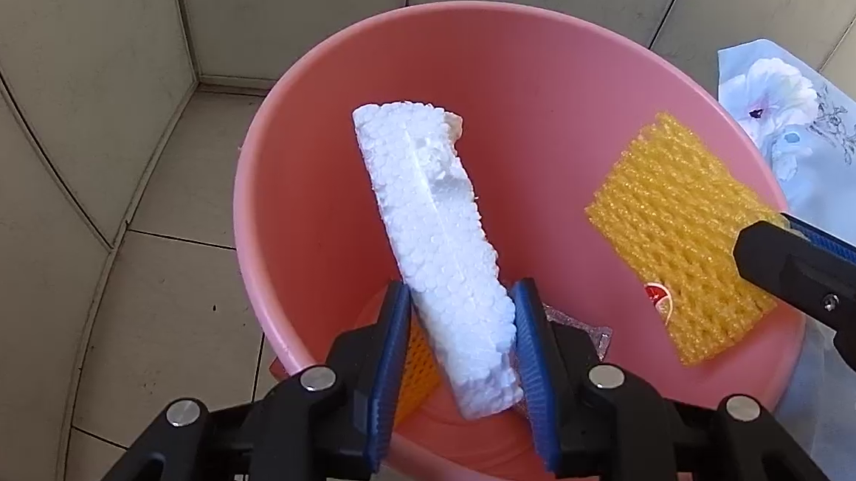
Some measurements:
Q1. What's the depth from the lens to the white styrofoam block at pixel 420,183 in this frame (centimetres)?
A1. Roughly 13.3 cm

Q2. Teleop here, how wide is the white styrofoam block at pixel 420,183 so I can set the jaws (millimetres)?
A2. Roughly 26 mm

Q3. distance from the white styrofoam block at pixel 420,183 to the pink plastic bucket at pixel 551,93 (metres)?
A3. Roughly 0.142 m

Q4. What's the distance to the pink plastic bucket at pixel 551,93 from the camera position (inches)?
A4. Roughly 9.9 in

